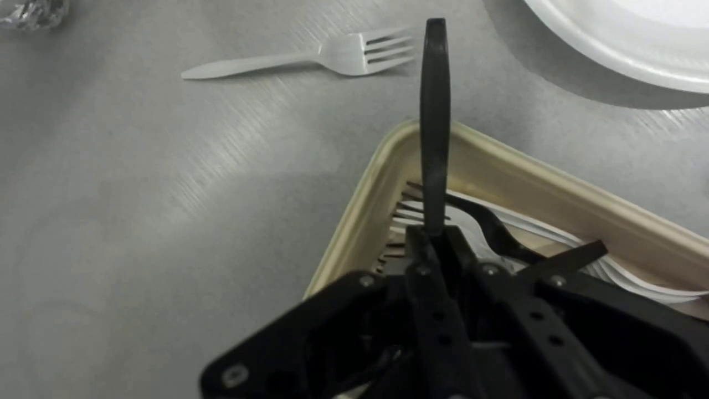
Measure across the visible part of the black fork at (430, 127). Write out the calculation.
True size ~ 1.2 cm
Edges: (420, 127), (450, 127)
Size in the image = 450 - 420 = 30 px
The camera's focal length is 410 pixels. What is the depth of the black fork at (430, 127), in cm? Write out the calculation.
Distance = focal length * true size / size in the image = 410 * 1.2 / 30 = 16.4 cm
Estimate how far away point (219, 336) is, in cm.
27.8
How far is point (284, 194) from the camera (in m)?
0.256
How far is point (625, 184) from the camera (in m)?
0.217
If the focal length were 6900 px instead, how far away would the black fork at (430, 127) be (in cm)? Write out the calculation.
Distance = focal length * true size / size in the image = 6900 * 1.2 / 30 = 276.0 cm
